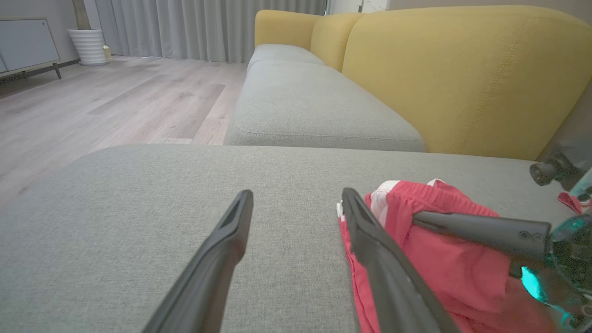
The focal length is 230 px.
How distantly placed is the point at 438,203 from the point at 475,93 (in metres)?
0.551

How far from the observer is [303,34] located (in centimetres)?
245.8

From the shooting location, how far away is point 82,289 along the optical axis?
17.3 centimetres

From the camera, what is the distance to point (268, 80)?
2.924ft

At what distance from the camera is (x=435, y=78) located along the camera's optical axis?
2.181ft

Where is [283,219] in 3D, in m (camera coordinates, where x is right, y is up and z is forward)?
(-0.014, -0.048, 0.251)

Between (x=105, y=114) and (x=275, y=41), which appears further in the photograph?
(x=275, y=41)

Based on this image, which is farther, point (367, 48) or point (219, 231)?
point (367, 48)

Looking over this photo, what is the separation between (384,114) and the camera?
69.3cm

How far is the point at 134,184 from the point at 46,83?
8.457 feet

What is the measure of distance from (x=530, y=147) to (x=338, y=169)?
2.066 feet

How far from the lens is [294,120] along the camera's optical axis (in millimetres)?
592

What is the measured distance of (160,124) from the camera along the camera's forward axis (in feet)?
4.383

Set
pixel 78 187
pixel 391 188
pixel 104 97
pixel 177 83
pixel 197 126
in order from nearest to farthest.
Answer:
pixel 391 188
pixel 78 187
pixel 197 126
pixel 104 97
pixel 177 83

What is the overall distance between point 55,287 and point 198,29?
380.0cm

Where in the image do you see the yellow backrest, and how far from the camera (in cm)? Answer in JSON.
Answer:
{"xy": [462, 78], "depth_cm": 57.2}

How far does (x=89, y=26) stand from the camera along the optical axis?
2415 mm

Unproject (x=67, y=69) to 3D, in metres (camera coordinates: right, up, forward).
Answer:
(-2.426, 1.141, 2.259)
